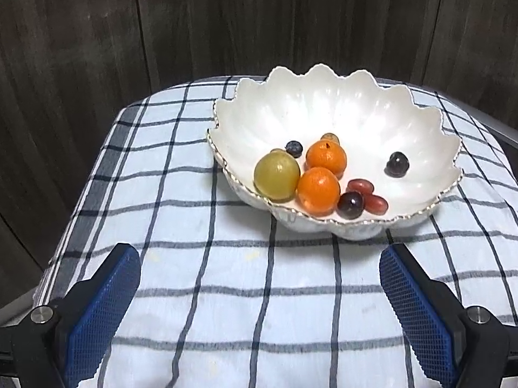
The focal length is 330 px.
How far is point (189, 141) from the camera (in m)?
0.42
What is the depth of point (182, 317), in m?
0.24
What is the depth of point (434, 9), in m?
0.57
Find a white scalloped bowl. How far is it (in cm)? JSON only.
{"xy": [372, 114], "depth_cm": 43.6}
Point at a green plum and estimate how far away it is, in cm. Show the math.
Position in the image: (276, 176)
Endpoints: (254, 168), (298, 182)
Size in pixels = sqrt((298 - 254)**2 + (182 - 168)**2) = 46 px
Actual size ~ 4.5 cm
Distance from the camera = focal length * actual size / size in pixels = 330 * 4.5 / 46 = 32.3 cm
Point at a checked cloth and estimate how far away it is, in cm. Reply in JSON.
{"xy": [210, 329], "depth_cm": 23.7}
